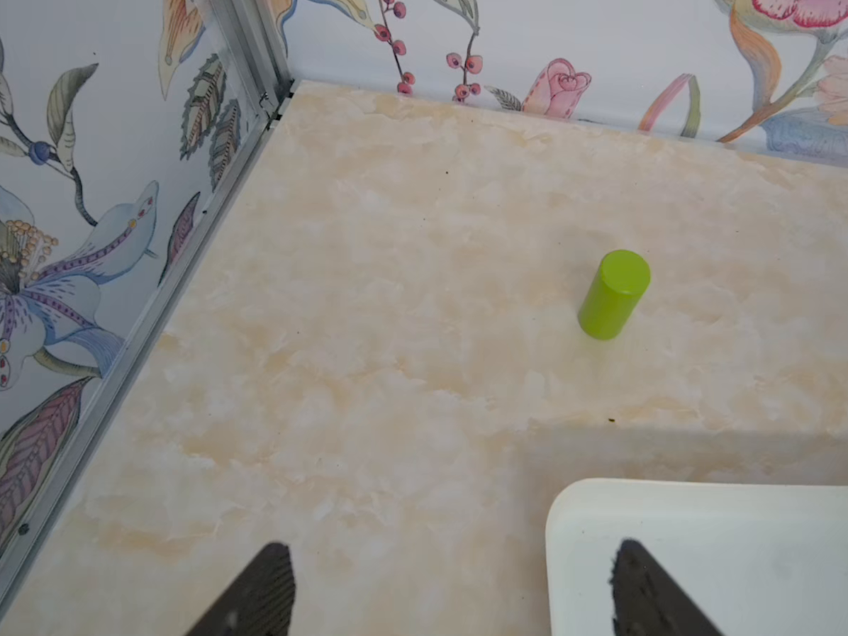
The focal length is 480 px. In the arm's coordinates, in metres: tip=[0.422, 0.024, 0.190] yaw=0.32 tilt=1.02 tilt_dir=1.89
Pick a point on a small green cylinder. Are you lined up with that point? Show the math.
Small green cylinder: at (612, 293)
Going straight down, the gripper lands at: (453, 597)
Error right in the image ≈ 0.091 m
Error up in the image ≈ 0.140 m
Image right, in the arm's axes = (cos(yaw), sin(yaw)) = (cos(0.32), sin(0.32)) = (0.949, 0.315)
Image up, in the arm's axes = (-sin(yaw), cos(yaw)) = (-0.315, 0.949)
Move = error right * image right + error up * image up = 0.091 * (0.949, 0.315) + 0.140 * (-0.315, 0.949) = (0.042, 0.162) m
Target = tip + move = (0.422, 0.024) + (0.042, 0.162) = (0.464, 0.186) m
Distance to move = sqrt(0.042^2 + 0.162^2) = 0.167 m
Lined up (within 0.02 m)? 0.167 >= 0.02, so no
